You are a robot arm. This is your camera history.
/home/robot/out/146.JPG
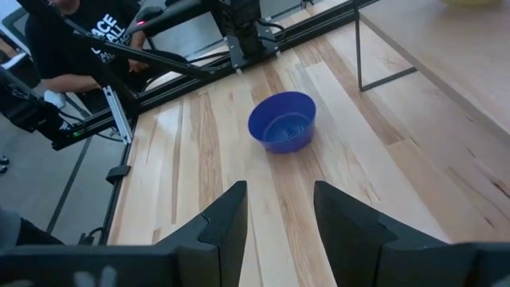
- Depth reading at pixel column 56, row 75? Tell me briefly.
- About 123 cm.
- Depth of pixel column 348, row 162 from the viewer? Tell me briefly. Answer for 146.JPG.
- 38 cm or so.
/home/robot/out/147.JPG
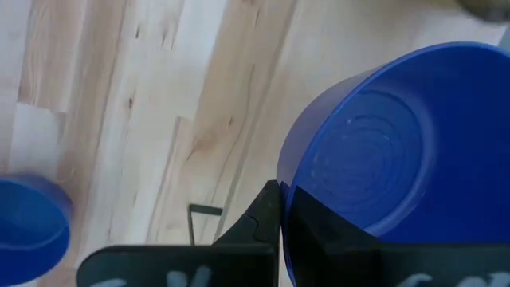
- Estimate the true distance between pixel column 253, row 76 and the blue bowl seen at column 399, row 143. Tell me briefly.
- Estimated: 21 cm.
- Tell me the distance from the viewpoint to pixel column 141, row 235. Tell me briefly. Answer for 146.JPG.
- Looks like 44 cm.
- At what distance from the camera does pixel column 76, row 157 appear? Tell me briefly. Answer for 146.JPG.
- About 237 cm from the camera.
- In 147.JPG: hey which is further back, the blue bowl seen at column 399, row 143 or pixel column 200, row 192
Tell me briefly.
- Pixel column 200, row 192, by depth.
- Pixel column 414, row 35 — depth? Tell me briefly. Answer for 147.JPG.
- Estimated at 37 cm.
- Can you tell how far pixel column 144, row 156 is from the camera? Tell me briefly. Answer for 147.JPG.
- Roughly 31 cm from the viewpoint.
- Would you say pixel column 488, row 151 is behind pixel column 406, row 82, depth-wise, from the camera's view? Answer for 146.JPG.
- no
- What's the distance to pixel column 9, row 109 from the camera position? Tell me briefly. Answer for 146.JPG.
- About 65 cm from the camera.
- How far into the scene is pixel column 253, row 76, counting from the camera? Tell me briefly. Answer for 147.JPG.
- Its depth is about 32 cm.
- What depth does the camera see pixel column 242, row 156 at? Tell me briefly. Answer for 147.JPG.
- It's about 34 cm away.
